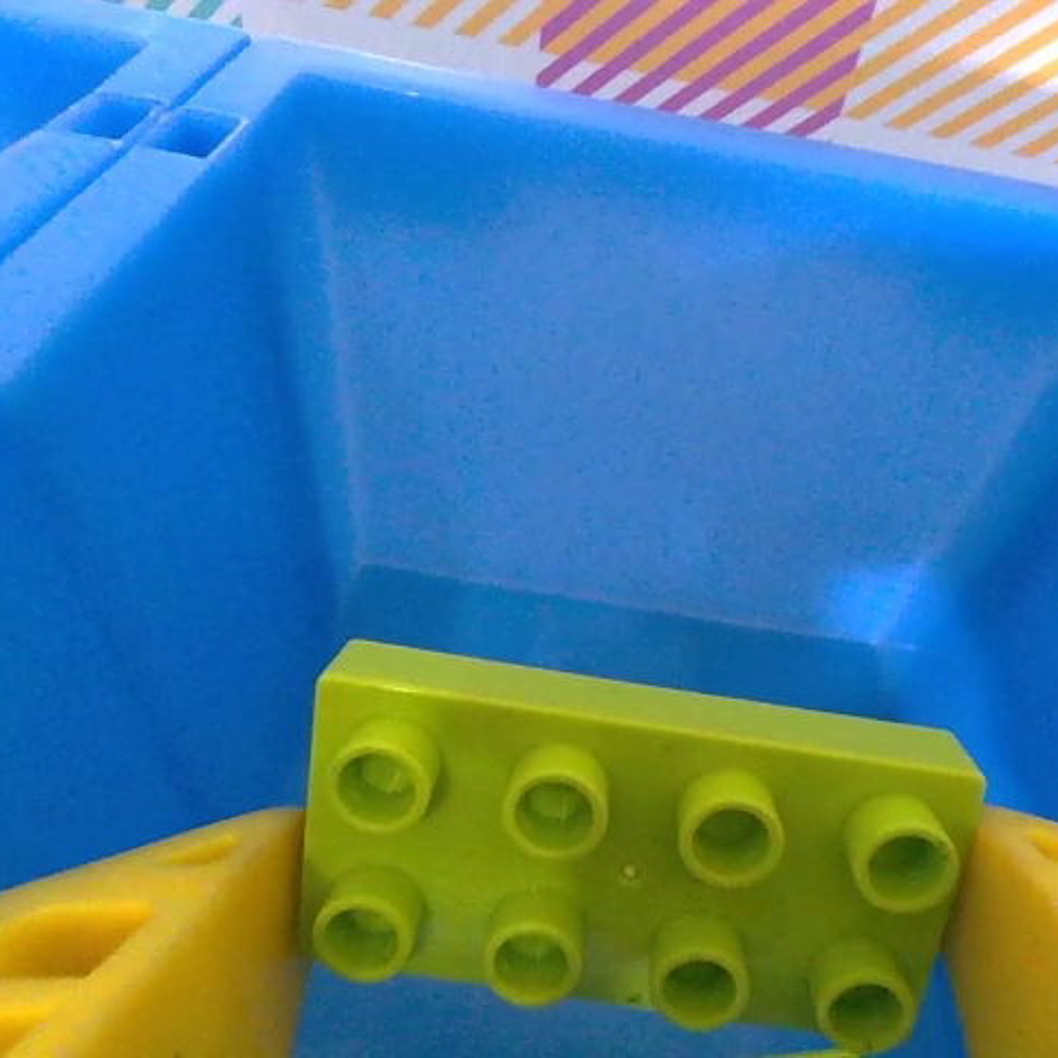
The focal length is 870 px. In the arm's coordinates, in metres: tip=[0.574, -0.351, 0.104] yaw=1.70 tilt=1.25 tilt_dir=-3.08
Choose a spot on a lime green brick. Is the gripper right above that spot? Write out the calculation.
Lime green brick: at (631, 849)
Spot straight below the gripper: (625, 859)
Error right in the picture ≈ -0.002 m
Error up in the picture ≈ -0.004 m
Picture right, in the arm's axes = (cos(yaw), sin(yaw)) = (cos(1.70), sin(1.70)) = (-0.129, 0.992)
Picture up, in the arm's axes = (-sin(yaw), cos(yaw)) = (-0.992, -0.129)
Move = error right × picture right + error up × picture up = -0.002 × (-0.129, 0.992) + (-0.004) × (-0.992, -0.129) = (0.004, -0.001) m
Goal = tip + move = (0.574, -0.351) + (0.004, -0.001) = (0.578, -0.352) m
Distance to move = √(0.004² + (-0.001)²) = 0.004 m
Lined up (within 0.02 m)? 0.004 < 0.02, so yes
